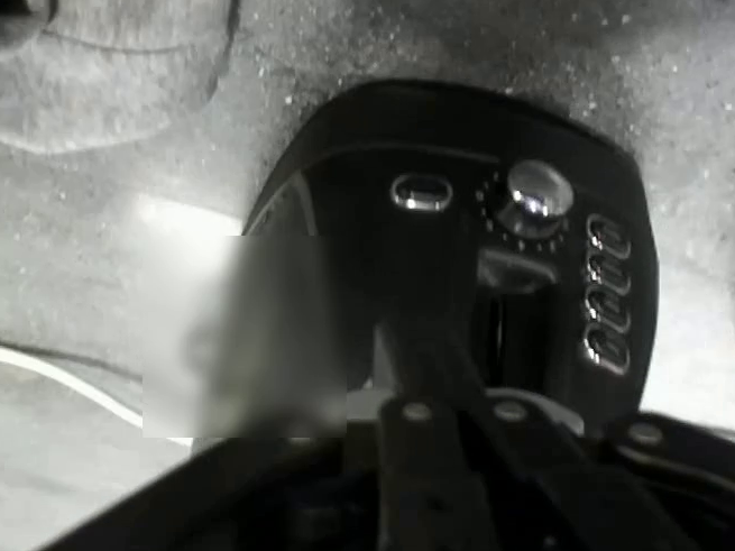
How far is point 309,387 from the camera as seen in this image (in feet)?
0.896

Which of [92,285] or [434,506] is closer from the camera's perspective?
[434,506]

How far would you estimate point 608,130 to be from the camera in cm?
35.5

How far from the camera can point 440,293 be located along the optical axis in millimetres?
279

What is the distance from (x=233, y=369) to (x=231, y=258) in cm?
14.7

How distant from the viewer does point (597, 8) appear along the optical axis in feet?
1.013

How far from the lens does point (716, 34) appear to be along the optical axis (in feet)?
1.025

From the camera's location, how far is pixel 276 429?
0.389ft

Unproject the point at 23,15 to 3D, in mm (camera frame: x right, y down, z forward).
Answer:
(-115, -87, 265)

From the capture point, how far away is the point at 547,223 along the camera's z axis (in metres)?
0.294

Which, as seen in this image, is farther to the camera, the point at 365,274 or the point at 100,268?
the point at 100,268

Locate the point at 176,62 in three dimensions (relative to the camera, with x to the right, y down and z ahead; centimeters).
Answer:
(-7.0, -7.8, 29.5)

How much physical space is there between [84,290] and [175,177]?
14.1 centimetres

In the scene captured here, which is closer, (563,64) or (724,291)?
(563,64)

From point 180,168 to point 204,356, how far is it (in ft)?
0.590

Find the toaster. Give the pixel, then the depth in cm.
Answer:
(424, 229), 29.1 cm

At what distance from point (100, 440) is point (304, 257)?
1.513ft

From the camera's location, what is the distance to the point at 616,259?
314 mm

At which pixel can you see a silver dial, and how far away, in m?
(540, 192), 0.290 m
